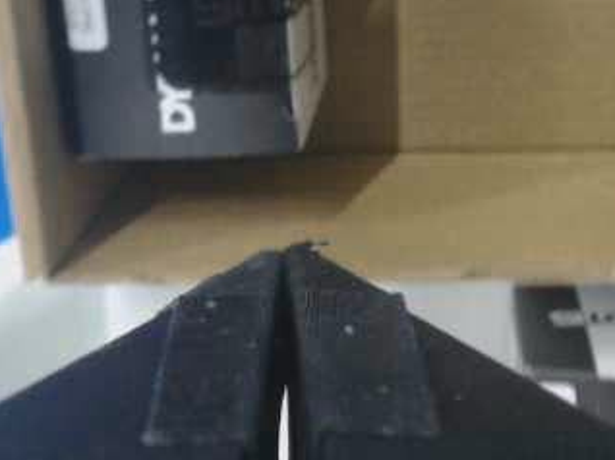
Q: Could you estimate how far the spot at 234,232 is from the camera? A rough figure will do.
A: It's about 26 cm away.
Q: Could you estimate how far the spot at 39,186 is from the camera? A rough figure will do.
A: It's about 24 cm away.
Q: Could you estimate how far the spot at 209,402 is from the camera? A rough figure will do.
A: It's about 10 cm away.
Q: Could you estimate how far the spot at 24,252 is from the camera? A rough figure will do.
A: It's about 24 cm away.
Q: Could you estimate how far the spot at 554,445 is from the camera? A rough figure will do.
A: It's about 9 cm away.
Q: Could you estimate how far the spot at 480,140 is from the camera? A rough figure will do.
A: It's about 30 cm away.
